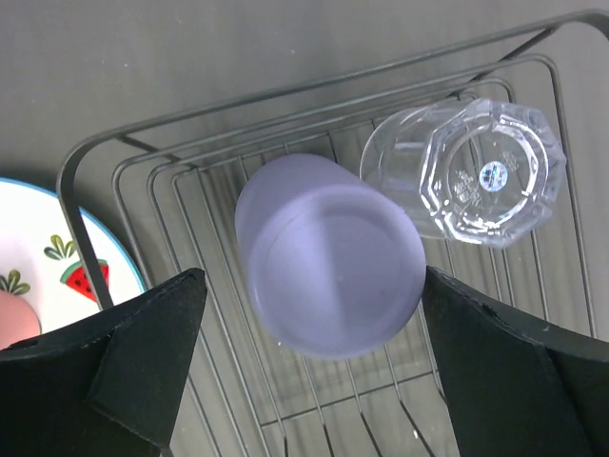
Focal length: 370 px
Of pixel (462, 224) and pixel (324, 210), pixel (324, 210) is higher.
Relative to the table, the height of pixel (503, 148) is 11.1 cm.
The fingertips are 12.5 cm off the table.
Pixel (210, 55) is 0.0 cm above the table.
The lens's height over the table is 26.8 cm.
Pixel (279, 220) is 15.3 cm above the table.
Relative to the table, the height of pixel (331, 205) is 15.4 cm.
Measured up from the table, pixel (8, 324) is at 3.3 cm.
